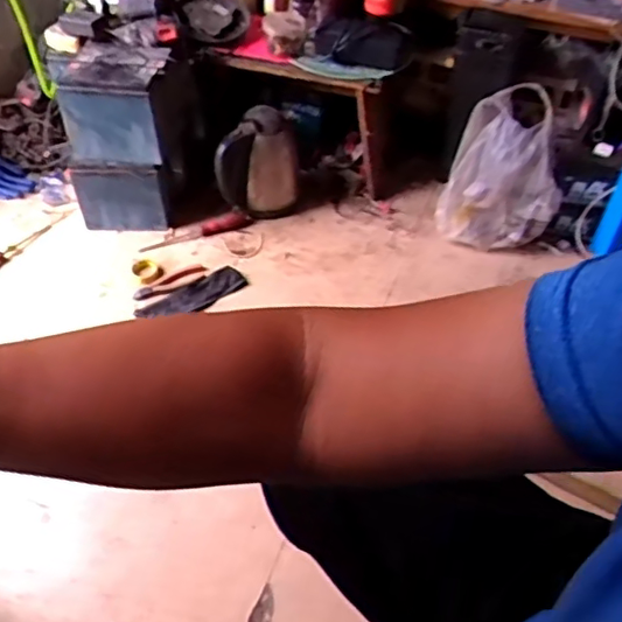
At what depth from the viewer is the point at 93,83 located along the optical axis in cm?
125.0

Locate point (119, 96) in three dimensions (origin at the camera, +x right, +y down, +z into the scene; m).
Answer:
(-0.355, -0.399, 1.261)

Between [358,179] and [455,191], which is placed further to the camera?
[358,179]

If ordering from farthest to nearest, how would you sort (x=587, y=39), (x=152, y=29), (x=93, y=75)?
(x=587, y=39) > (x=152, y=29) > (x=93, y=75)

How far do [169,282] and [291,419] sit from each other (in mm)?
1078

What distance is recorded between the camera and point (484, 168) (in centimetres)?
144.8

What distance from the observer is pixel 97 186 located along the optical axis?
4.677 feet

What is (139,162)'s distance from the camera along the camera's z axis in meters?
1.37

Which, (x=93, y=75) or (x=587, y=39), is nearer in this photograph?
(x=93, y=75)

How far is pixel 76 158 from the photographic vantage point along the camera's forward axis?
4.532 feet

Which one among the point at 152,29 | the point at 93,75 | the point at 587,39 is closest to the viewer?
the point at 93,75

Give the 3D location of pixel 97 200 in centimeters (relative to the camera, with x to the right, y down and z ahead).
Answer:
(-45.5, -23.6, 144.6)

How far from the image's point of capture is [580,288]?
29.0cm

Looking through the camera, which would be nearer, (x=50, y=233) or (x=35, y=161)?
(x=50, y=233)

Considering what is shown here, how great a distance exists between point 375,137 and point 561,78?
18.25 inches

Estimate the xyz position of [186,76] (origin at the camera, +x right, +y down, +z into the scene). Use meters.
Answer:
(-0.265, -0.497, 1.439)

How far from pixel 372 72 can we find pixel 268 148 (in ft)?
1.00

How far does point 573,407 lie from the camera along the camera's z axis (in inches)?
11.01

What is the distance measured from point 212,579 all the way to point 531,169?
1.01 metres

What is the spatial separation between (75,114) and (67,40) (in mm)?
211

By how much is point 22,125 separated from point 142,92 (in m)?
0.58

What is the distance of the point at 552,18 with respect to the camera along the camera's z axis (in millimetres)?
1580

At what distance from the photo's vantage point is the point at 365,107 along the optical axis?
4.872 feet
